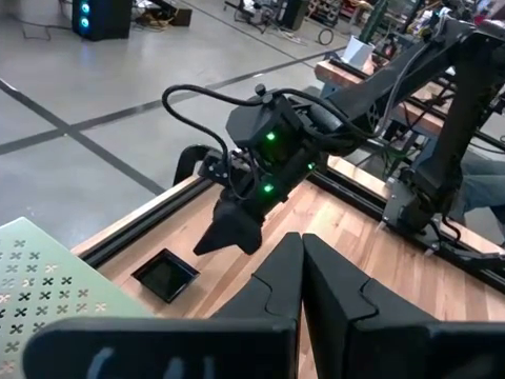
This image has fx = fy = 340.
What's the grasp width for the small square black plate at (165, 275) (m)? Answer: 0.057 m
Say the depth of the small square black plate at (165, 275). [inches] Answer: 17.3 in
